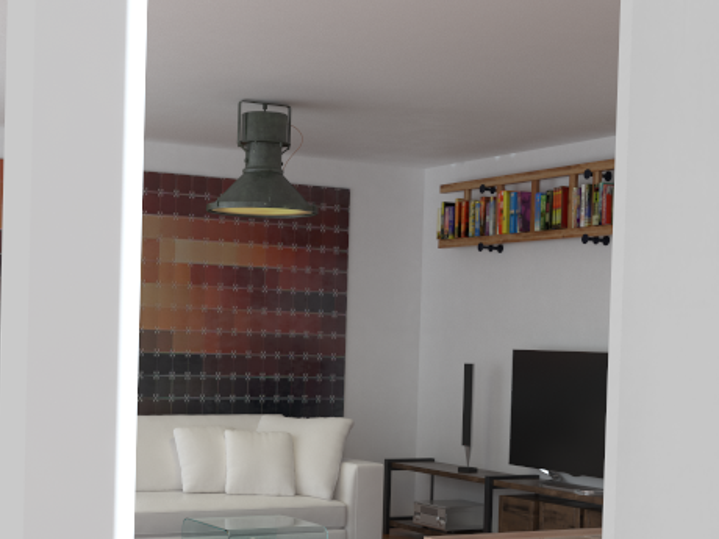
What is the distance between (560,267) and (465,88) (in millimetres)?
2059

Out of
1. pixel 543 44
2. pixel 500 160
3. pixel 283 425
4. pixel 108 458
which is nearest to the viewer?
pixel 108 458

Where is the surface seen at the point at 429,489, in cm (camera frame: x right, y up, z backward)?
(48, -152, -950)

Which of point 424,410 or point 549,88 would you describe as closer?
point 549,88

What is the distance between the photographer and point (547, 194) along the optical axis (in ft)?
27.2

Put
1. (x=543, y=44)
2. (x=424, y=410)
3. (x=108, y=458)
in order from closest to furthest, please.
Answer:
(x=108, y=458) < (x=543, y=44) < (x=424, y=410)

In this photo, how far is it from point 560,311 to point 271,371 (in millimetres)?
1946

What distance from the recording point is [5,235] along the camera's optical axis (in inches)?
50.8

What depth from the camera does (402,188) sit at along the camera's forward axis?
967 centimetres

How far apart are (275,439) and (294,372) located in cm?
137

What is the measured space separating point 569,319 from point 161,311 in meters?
2.52

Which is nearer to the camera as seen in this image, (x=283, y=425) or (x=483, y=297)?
(x=283, y=425)

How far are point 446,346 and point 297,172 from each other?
5.05 feet

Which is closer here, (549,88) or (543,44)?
(543,44)

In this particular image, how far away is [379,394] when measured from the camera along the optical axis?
31.2 feet

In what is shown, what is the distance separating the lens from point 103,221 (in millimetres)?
1262

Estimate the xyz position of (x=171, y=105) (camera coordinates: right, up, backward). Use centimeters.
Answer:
(-99, 86, -733)

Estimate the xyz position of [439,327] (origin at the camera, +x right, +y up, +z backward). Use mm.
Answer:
(546, -398, -9499)

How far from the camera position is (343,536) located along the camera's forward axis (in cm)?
768

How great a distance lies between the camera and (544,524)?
26.0 feet

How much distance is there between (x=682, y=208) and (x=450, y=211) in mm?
8597

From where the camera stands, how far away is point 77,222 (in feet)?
4.10

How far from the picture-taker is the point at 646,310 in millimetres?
564
